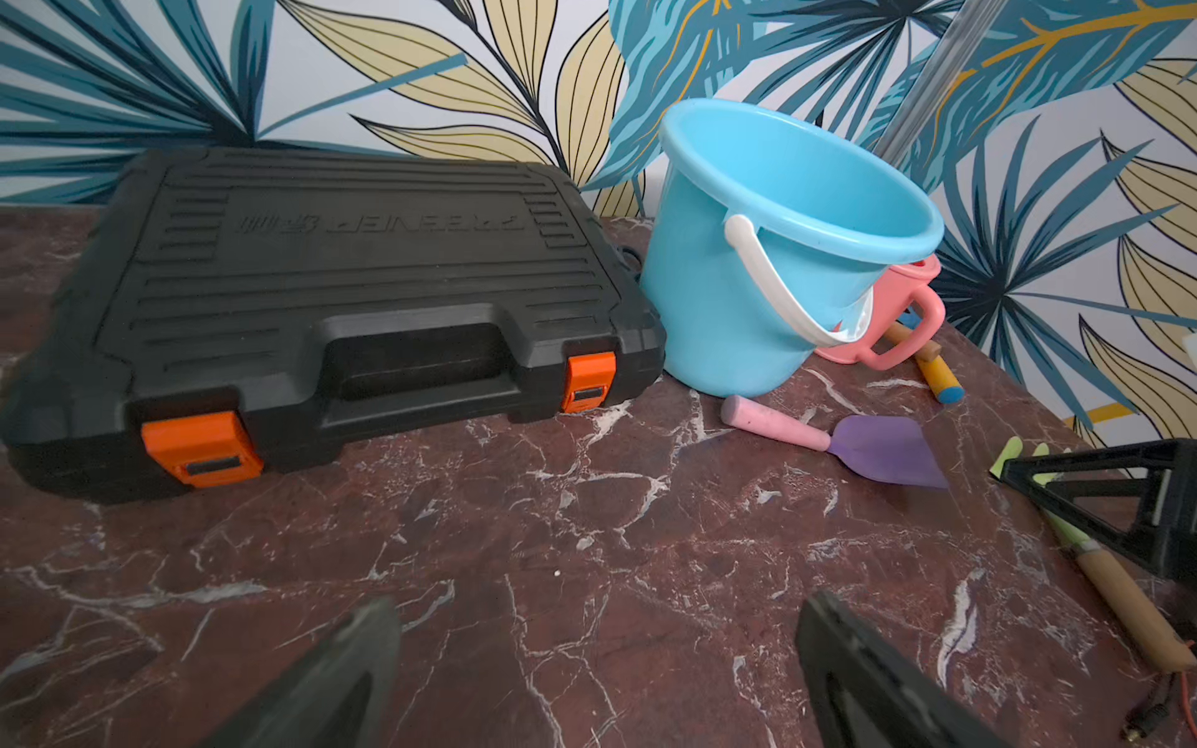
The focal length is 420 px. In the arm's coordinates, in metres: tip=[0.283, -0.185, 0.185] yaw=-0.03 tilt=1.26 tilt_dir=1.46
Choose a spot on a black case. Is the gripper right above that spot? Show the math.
Black case: at (343, 297)
Going straight down, the gripper lands at: (511, 726)
Gap right in the picture ~ -0.144 m
Gap up in the picture ~ 0.193 m
Picture right, in the arm's axes = (cos(yaw), sin(yaw)) = (cos(-0.03), sin(-0.03)) = (1.000, -0.030)
Picture up, in the arm's axes = (-sin(yaw), cos(yaw)) = (0.030, 1.000)
Move = gap right * picture right + gap up * picture up = -0.144 * (1.000, -0.030) + 0.193 * (0.030, 1.000) = (-0.138, 0.197) m
New position = tip + move = (0.283, -0.185) + (-0.138, 0.197) = (0.145, 0.012) m
Length of the move = sqrt((-0.138)**2 + 0.197**2) = 0.241 m
Lined up (within 0.02 m)? 0.241 >= 0.02, so no
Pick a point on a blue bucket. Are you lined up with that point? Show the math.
Blue bucket: at (787, 216)
Going straight down, the gripper lands at: (511, 726)
Gap right in the picture ~ 0.110 m
Gap up in the picture ~ 0.200 m
Picture right, in the arm's axes = (cos(yaw), sin(yaw)) = (cos(-0.03), sin(-0.03)) = (1.000, -0.030)
Picture up, in the arm's axes = (-sin(yaw), cos(yaw)) = (0.030, 1.000)
Move = gap right * picture right + gap up * picture up = 0.110 * (1.000, -0.030) + 0.200 * (0.030, 1.000) = (0.116, 0.197) m
New position = tip + move = (0.283, -0.185) + (0.116, 0.197) = (0.399, 0.012) m
Length of the move = sqrt(0.116**2 + 0.197**2) = 0.229 m
Lined up (within 0.02 m)? 0.229 >= 0.02, so no
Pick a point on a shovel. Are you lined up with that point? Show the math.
Shovel: at (879, 445)
Going straight down, the gripper lands at: (511, 726)
Gap right in the picture ~ 0.313 m
Gap up in the picture ~ 0.200 m
Picture right, in the arm's axes = (cos(yaw), sin(yaw)) = (cos(-0.03), sin(-0.03)) = (1.000, -0.030)
Picture up, in the arm's axes = (-sin(yaw), cos(yaw)) = (0.030, 1.000)
Move = gap right * picture right + gap up * picture up = 0.313 * (1.000, -0.030) + 0.200 * (0.030, 1.000) = (0.319, 0.191) m
New position = tip + move = (0.283, -0.185) + (0.319, 0.191) = (0.602, 0.006) m
Length of the move = sqrt(0.319**2 + 0.191**2) = 0.372 m
Lined up (within 0.02 m)? 0.372 >= 0.02, so no
